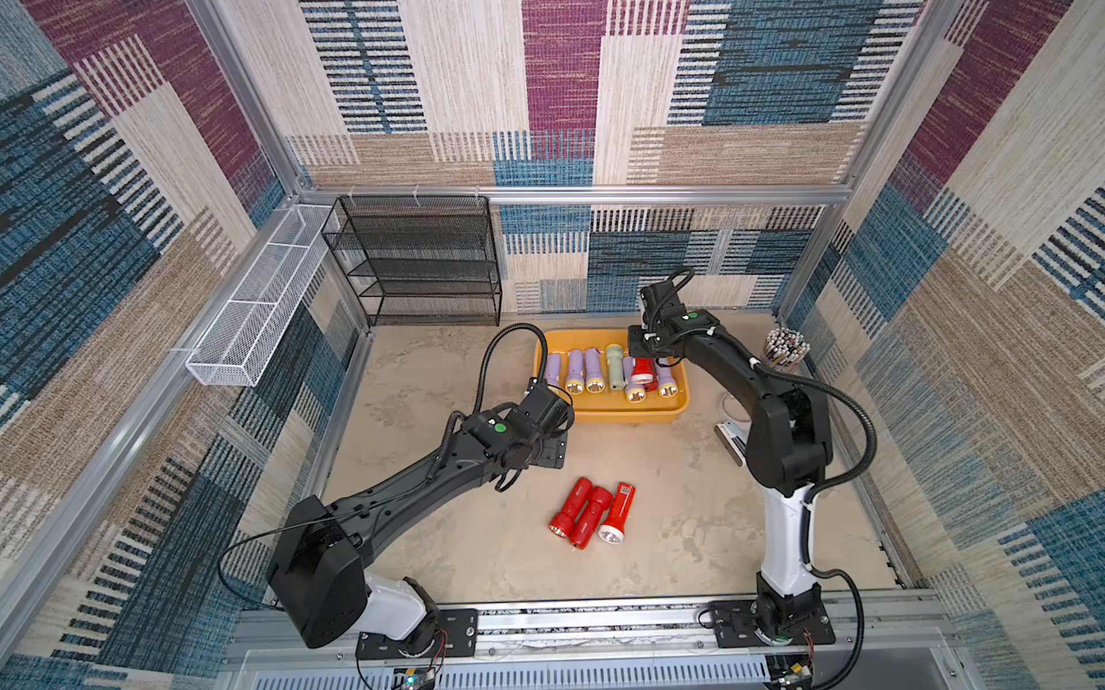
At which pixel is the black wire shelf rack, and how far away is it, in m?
(412, 260), 1.116 m
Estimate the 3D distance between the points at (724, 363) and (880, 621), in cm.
57.3
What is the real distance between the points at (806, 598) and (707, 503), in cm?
26.0
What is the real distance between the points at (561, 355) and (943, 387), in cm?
74.8
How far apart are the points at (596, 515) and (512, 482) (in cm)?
23.4
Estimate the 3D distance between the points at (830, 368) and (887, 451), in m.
0.24
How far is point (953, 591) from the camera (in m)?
0.74
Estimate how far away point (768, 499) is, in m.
0.61
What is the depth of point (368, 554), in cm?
43.8
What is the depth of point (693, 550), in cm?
83.5
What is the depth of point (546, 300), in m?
1.23
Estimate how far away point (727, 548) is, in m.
0.84
